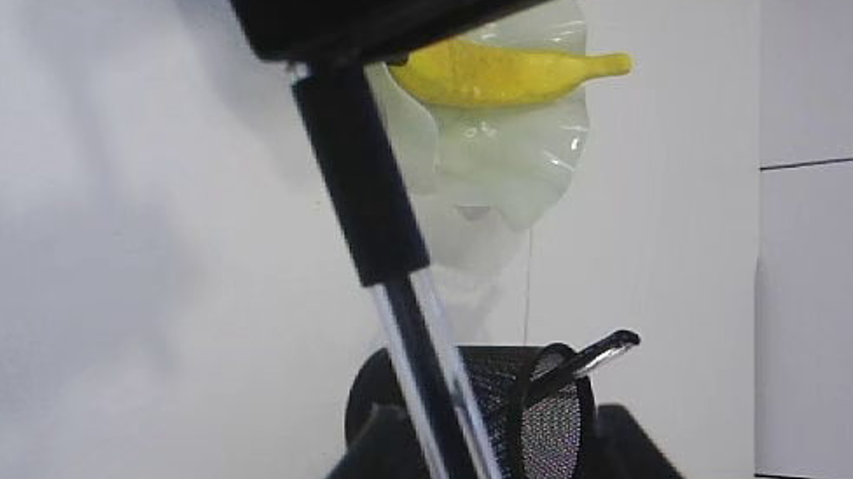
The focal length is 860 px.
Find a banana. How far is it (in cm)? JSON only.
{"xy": [453, 74], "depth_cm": 46.6}
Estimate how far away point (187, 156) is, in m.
0.366
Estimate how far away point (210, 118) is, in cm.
37.7
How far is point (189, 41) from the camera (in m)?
0.371
